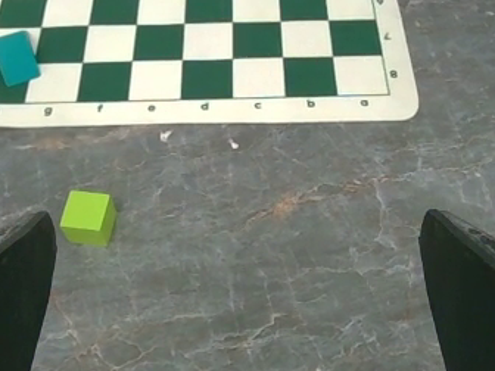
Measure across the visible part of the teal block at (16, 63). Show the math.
Real span ≈ 3.9 cm
Opposite edges: (9, 32), (22, 86)
Apparent span = √((22 − 9)² + (86 − 32)²) = 56 px
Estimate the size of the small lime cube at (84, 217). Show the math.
Real span ≈ 3.2 cm
Opposite edges: (61, 215), (116, 221)
Apparent span = √((116 − 61)² + (221 − 215)²) = 55 px
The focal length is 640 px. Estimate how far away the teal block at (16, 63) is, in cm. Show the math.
Distance from the camera = focal length × real span / apparent span = 640 × 3.9 / 56 = 44.6 cm
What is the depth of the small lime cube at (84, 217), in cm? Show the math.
Distance from the camera = focal length × real span / apparent span = 640 × 3.2 / 55 = 37.2 cm
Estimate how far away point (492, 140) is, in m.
0.432
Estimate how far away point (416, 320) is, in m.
0.365
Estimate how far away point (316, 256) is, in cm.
38.7
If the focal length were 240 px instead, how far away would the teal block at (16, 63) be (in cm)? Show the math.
Distance from the camera = focal length × real span / apparent span = 240 × 3.9 / 56 = 16.7 cm
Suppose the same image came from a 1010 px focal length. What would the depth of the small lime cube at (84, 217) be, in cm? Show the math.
Distance from the camera = focal length × real span / apparent span = 1010 × 3.2 / 55 = 58.8 cm
